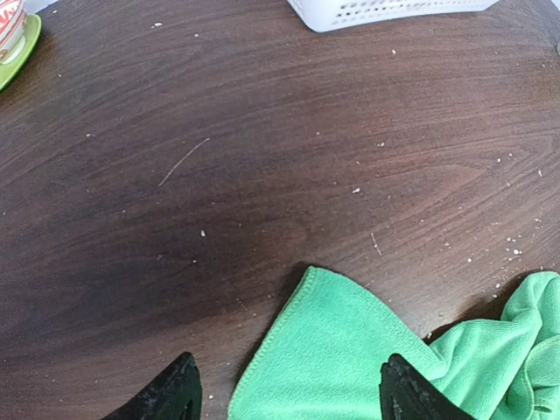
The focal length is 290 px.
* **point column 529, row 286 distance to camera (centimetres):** 19.8
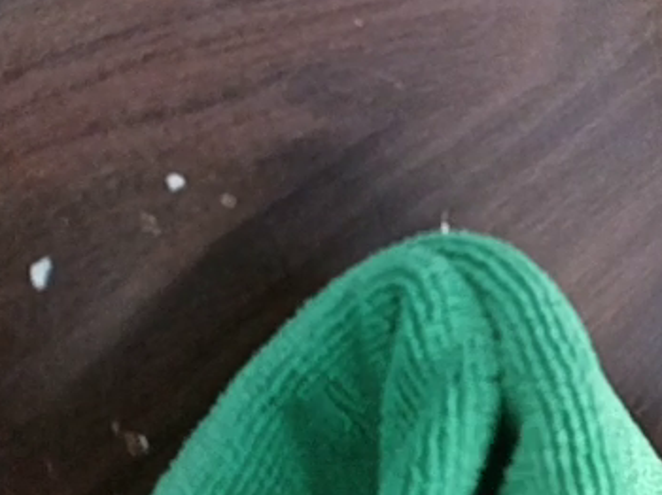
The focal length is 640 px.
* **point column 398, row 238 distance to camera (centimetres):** 10.5
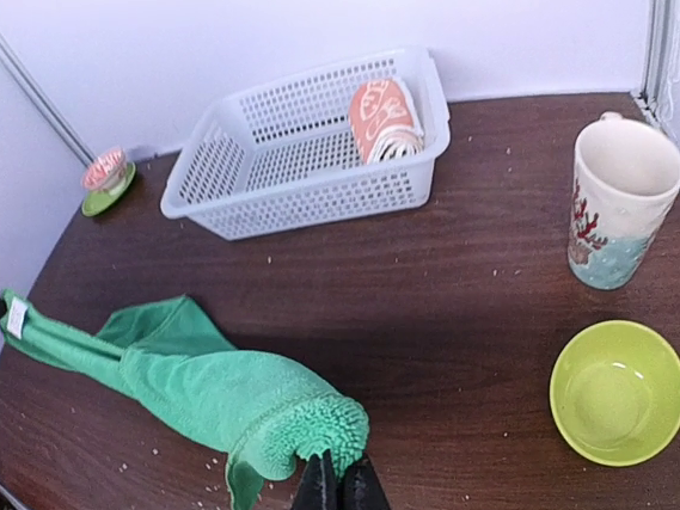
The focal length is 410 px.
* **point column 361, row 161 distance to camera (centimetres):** 54.2
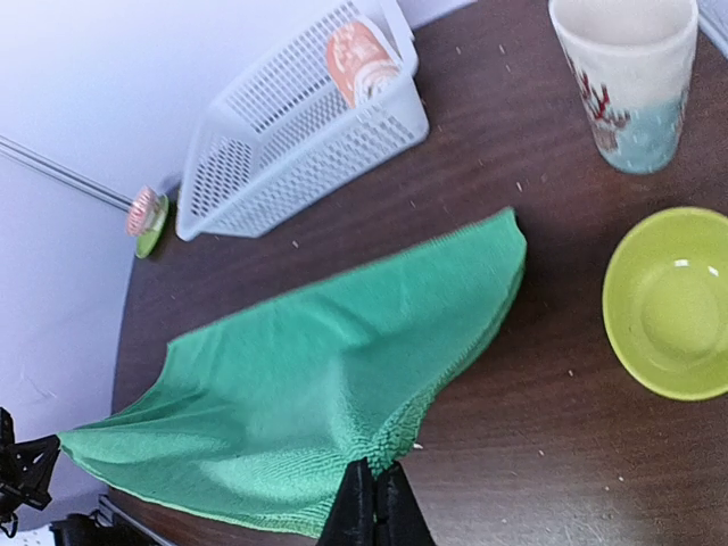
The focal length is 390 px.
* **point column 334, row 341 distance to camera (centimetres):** 34.9
